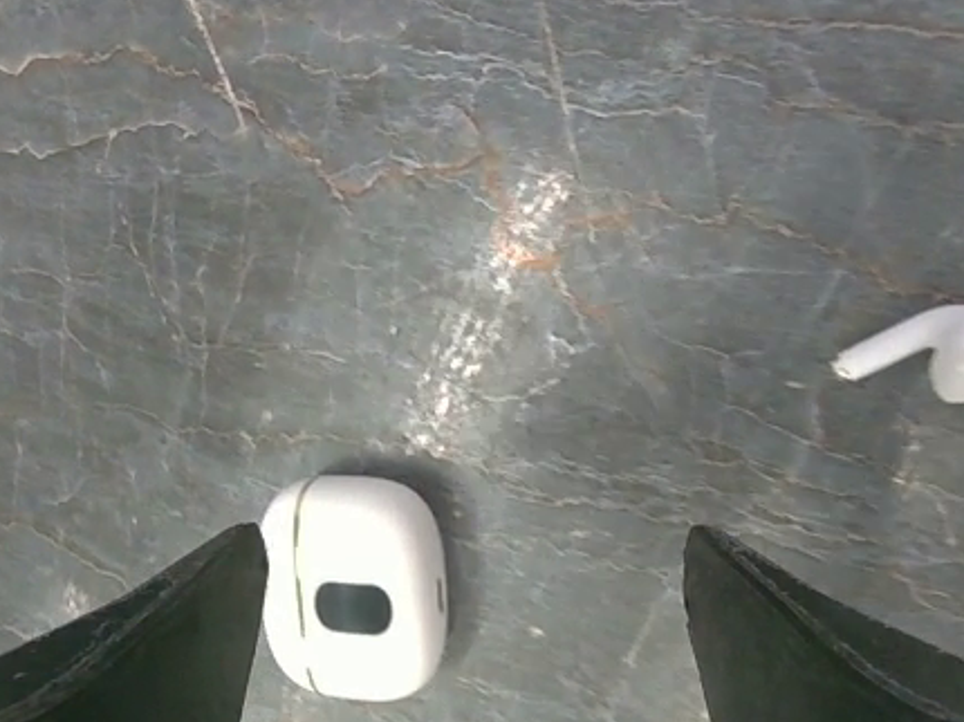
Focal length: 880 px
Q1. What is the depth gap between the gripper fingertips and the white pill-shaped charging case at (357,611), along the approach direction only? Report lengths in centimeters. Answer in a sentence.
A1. Measured along the approach axis, the fingertips are short of the white pill-shaped charging case at (357,611) by 1.5 centimeters.

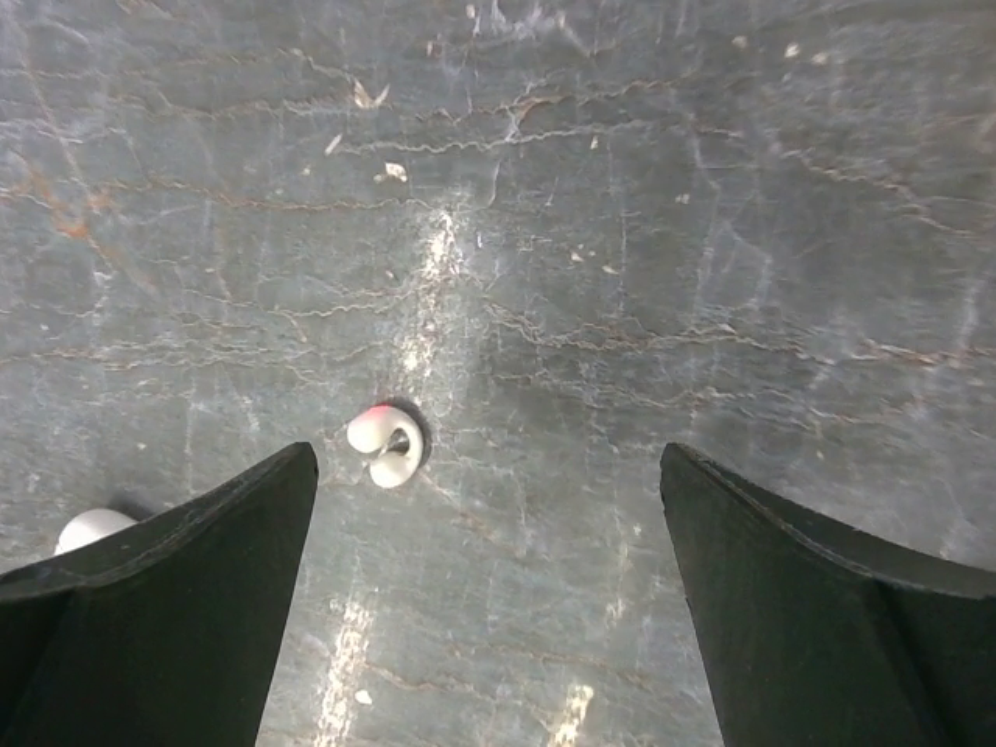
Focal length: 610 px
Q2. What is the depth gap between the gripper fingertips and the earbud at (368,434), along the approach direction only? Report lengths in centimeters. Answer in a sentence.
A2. Measured along the approach axis, the fingertips are short of the earbud at (368,434) by 3.6 centimeters.

